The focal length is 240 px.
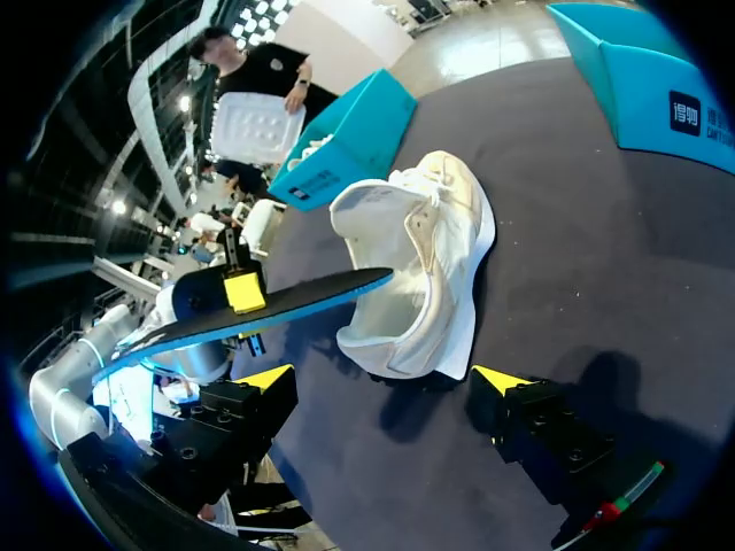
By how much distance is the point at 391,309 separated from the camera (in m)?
0.232

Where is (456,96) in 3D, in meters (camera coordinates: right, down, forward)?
(0.160, -0.407, 0.399)

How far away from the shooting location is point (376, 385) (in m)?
0.288

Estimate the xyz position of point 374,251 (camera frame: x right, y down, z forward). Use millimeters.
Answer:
(-8, -28, 226)

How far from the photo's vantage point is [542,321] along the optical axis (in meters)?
0.184

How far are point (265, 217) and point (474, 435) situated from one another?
6.206 ft

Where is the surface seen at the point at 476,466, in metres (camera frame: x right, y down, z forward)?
(0.088, 0.175, 0.168)

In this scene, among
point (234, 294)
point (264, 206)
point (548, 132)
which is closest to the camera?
point (234, 294)

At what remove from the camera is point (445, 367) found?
0.207 metres

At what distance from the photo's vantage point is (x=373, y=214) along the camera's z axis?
0.630ft

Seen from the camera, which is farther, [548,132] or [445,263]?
[548,132]

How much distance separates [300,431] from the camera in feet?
1.170

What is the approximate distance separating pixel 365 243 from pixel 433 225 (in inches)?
2.55

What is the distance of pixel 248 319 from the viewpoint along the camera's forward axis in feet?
0.410

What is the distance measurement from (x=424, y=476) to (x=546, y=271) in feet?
0.809

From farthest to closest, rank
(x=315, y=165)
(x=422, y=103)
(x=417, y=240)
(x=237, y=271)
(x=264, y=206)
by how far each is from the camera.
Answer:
(x=264, y=206)
(x=422, y=103)
(x=315, y=165)
(x=237, y=271)
(x=417, y=240)

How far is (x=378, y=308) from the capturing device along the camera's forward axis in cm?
23.0

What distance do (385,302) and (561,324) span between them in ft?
0.555

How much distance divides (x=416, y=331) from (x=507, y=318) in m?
0.100

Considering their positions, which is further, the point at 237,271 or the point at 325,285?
the point at 237,271

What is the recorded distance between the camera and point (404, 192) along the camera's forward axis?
0.583ft

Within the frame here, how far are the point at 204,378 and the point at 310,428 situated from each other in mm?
211
